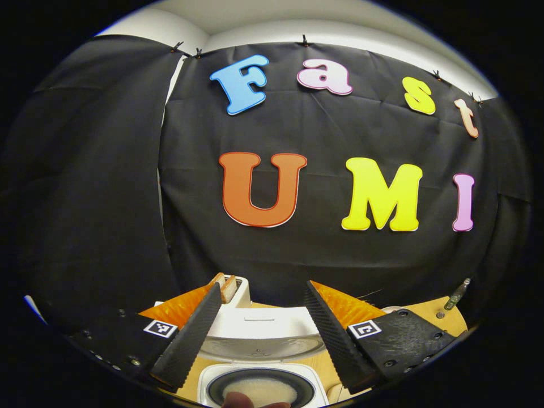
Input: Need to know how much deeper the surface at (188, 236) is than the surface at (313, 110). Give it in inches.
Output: 5.2 inches
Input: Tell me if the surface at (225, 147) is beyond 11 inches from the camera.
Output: Yep
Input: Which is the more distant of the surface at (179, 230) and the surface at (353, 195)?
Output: The surface at (179, 230)
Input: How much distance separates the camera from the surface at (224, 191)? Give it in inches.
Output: 26.7 inches
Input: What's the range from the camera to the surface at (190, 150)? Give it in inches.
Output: 26.0 inches
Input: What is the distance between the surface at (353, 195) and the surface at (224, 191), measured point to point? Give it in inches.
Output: 19.2 inches
